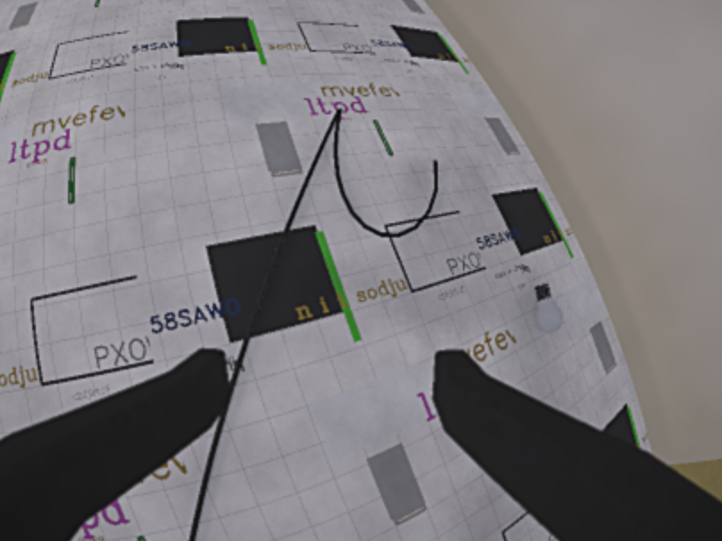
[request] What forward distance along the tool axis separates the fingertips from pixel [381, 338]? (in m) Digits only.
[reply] 0.129
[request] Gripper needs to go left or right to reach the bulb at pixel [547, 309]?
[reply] right
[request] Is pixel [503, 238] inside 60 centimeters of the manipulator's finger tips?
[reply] yes
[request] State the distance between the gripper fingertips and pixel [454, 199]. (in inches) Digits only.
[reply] 9.4
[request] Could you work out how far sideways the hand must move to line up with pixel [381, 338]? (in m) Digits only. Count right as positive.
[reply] +0.023
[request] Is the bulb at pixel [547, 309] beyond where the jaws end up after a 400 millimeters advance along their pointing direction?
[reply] no
